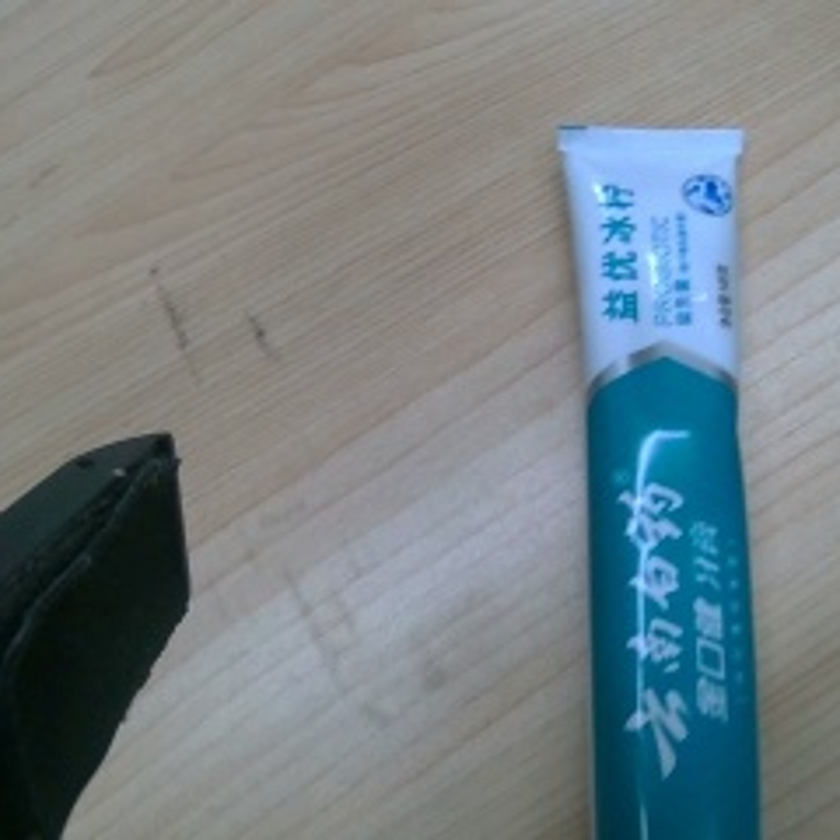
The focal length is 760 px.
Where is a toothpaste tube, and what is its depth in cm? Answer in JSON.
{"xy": [649, 180], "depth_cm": 18.5}
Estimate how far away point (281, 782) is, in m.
0.176
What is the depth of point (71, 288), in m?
0.228
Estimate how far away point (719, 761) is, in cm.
14.1
